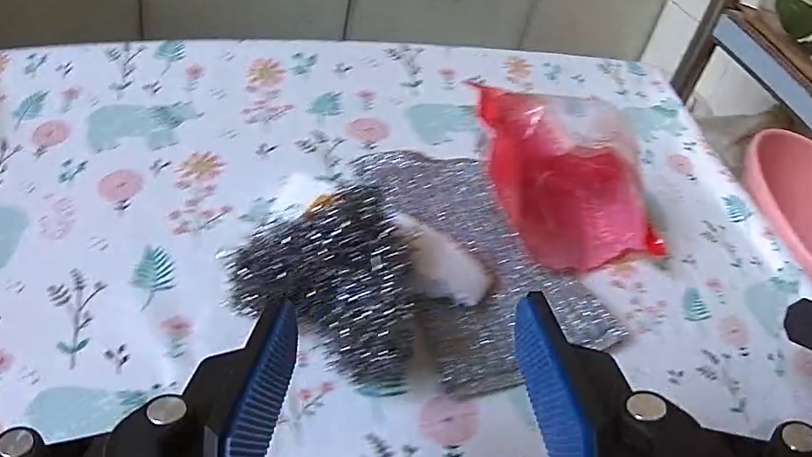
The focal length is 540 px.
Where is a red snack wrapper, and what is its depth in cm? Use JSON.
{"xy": [561, 163], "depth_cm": 25.6}
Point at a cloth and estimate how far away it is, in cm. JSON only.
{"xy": [62, 289], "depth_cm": 18.4}
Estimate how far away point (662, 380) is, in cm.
21.5
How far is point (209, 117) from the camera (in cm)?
27.9
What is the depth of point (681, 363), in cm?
22.4
